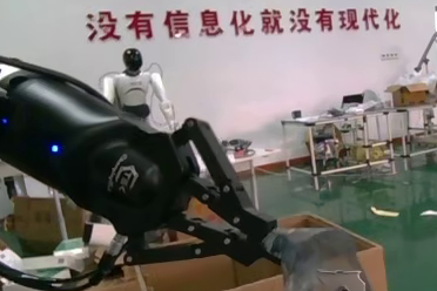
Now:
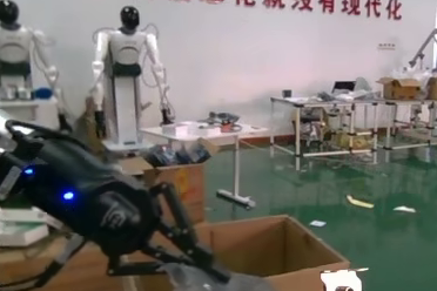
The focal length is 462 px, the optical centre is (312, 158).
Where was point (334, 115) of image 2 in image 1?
[346, 131]
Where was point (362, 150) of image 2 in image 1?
[379, 161]
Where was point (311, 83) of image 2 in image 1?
[320, 102]
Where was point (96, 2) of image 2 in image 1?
[100, 51]
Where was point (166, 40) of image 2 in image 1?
[171, 79]
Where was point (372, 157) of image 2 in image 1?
[391, 167]
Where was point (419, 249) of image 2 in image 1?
out of view
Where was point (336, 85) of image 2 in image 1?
[345, 99]
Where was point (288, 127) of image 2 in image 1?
[302, 149]
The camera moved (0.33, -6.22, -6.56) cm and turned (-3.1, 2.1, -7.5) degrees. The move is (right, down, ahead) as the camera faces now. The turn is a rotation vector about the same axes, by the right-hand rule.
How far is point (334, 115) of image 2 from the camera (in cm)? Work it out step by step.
Match in image 1: (346, 131)
Lens distortion: small
Without the rotation = (346, 131) rotated by (3.1, -2.1, 7.5) degrees = (334, 110)
Parallax in y = 110 − 115 = -5 px, too small to triangulate
Depth ≈ 518.1 cm
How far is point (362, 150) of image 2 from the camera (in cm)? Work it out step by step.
Match in image 1: (379, 161)
Lens distortion: small
Without the rotation = (379, 161) rotated by (3.1, -2.1, 7.5) degrees = (363, 144)
Parallax in y = 144 − 150 = -6 px, too small to triangulate
Depth ≈ 497.6 cm
